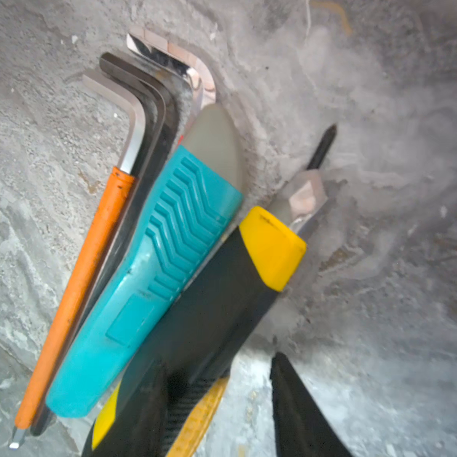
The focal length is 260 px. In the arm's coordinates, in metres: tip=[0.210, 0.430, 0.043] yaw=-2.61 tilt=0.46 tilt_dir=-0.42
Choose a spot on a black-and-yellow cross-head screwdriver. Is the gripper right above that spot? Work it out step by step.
Black-and-yellow cross-head screwdriver: at (145, 424)
Where the gripper would land: (212, 370)
Offset right in the picture ≈ -0.008 m
Offset up in the picture ≈ 0.006 m (as if seen from straight overhead; perspective puts the point's pixel below the landing spot)
Picture right, in the arm's axes = (cos(yaw), sin(yaw)) = (cos(-2.61), sin(-2.61)) = (-0.862, -0.507)
Picture up, in the arm's axes = (-sin(yaw), cos(yaw)) = (0.507, -0.862)
Move = offset right · picture right + offset up · picture up = -0.008 · (-0.862, -0.507) + 0.006 · (0.507, -0.862) = (0.010, -0.001) m
Target = tip + move = (0.210, 0.430) + (0.010, -0.001) = (0.220, 0.429) m
Length of the move = √(0.010² + (-0.001)²) = 0.010 m
Lined up (within 0.02 m)? 0.010 < 0.02, so yes
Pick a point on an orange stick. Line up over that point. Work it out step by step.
Orange stick: at (120, 183)
Where the gripper would land: (212, 370)
Offset right in the picture ≈ -0.048 m
Offset up in the picture ≈ 0.066 m
Picture right, in the arm's axes = (cos(yaw), sin(yaw)) = (cos(-2.61), sin(-2.61)) = (-0.862, -0.507)
Picture up, in the arm's axes = (-sin(yaw), cos(yaw)) = (0.507, -0.862)
Move = offset right · picture right + offset up · picture up = -0.048 · (-0.862, -0.507) + 0.066 · (0.507, -0.862) = (0.075, -0.033) m
Target = tip + move = (0.210, 0.430) + (0.075, -0.033) = (0.285, 0.397) m
Length of the move = √(0.075² + (-0.033)²) = 0.082 m
Lined up already (within 0.02 m)? 0.082 ≥ 0.02, so no
